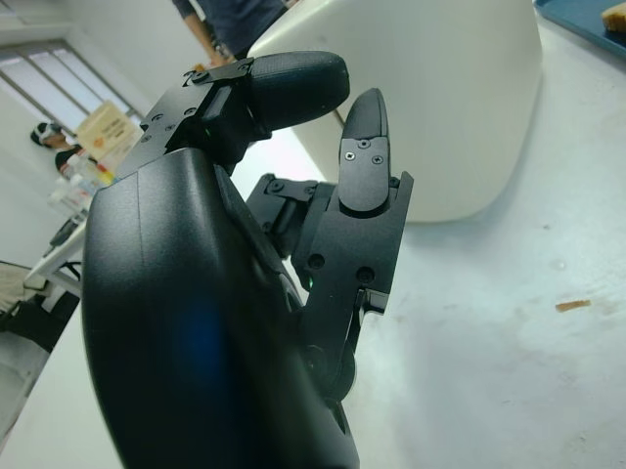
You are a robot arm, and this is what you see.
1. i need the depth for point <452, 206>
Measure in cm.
I'd estimate 20.1cm.
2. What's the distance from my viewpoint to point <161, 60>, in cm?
Point <161, 60> sits about 331.5cm away.
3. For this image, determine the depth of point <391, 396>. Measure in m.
Roughly 0.170m.
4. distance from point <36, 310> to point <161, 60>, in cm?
Roughly 298.5cm in a straight line.
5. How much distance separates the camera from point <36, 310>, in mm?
Estimated at 1490mm.
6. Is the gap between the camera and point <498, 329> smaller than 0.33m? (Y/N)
Y
